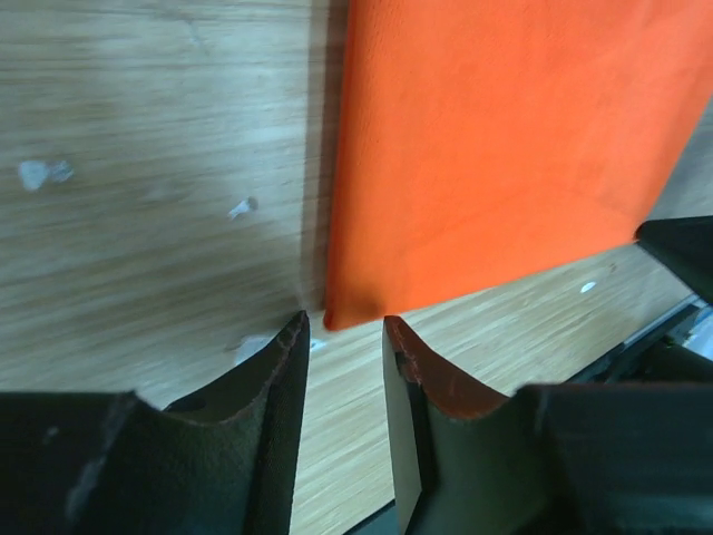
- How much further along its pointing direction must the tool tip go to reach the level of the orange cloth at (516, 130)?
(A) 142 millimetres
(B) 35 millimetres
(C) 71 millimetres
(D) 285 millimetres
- C
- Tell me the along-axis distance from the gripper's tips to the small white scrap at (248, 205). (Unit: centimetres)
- 1.0 centimetres
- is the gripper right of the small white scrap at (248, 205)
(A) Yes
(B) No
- A
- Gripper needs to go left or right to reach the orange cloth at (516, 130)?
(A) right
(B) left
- A
